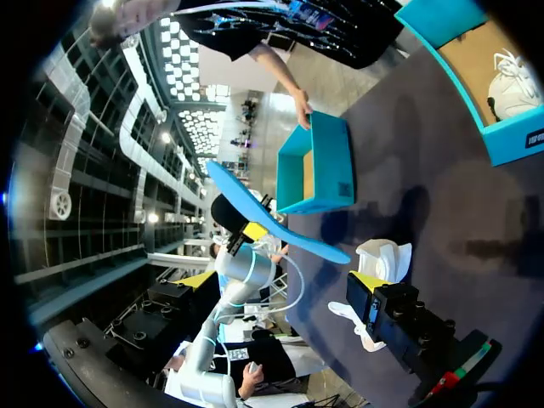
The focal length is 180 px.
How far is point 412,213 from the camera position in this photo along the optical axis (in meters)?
0.31

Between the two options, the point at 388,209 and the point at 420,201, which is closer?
the point at 420,201

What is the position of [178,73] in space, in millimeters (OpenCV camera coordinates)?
(-3674, -4738, 4077)

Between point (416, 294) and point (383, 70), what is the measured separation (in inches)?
74.39

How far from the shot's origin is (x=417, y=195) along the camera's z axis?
30.1 centimetres

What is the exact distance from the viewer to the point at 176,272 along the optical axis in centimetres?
612.2

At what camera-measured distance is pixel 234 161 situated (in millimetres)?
7115

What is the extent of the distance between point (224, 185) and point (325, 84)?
2760mm

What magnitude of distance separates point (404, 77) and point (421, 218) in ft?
1.16

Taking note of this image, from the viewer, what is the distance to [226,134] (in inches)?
266.78

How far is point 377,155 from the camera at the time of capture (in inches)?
16.44

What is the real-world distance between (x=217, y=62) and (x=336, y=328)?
20.429 feet

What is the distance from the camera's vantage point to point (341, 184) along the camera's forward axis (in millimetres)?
498

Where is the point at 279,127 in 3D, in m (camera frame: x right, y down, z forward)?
(-0.118, -1.980, 4.059)

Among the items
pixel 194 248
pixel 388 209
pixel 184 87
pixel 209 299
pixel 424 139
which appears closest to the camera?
pixel 209 299

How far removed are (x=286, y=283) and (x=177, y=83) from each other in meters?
7.34

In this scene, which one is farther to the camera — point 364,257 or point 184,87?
point 184,87

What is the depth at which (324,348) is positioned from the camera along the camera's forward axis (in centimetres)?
55.6

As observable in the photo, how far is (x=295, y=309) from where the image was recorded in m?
0.88

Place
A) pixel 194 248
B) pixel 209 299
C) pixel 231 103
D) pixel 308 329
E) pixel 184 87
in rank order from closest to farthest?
pixel 209 299 < pixel 308 329 < pixel 184 87 < pixel 231 103 < pixel 194 248

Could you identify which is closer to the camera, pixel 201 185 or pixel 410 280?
pixel 410 280

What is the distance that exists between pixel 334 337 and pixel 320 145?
25.84 inches

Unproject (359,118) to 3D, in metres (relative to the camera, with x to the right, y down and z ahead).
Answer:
(0.239, -0.288, 0.482)
